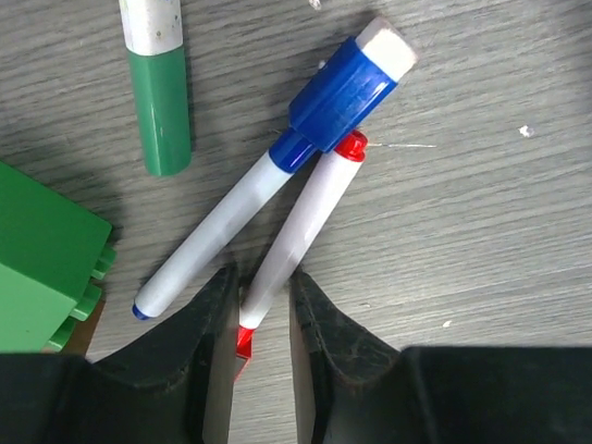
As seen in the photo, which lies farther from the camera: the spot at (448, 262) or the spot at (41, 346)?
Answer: spot at (448, 262)
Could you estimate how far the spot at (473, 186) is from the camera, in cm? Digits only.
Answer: 13.6
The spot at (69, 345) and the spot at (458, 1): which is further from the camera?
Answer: spot at (69, 345)
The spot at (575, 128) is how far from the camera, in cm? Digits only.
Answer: 12.6
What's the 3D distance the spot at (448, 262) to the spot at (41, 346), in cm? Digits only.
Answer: 12.1
